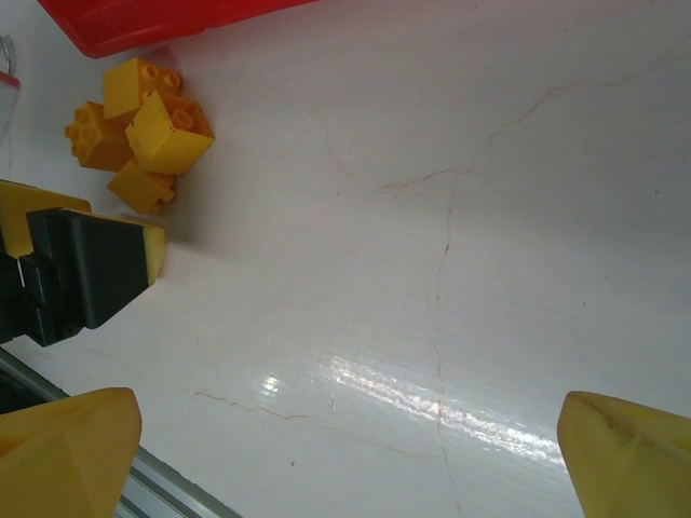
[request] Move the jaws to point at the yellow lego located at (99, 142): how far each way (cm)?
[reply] 16.2 centimeters to the left and 1.7 centimeters up
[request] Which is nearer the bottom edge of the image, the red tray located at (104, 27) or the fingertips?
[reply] the fingertips
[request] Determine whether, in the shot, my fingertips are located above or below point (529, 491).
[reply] above
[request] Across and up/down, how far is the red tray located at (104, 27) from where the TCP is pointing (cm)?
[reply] 15.7 centimeters to the left and 8.4 centimeters up
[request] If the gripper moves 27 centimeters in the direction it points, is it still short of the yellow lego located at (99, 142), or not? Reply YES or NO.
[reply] NO
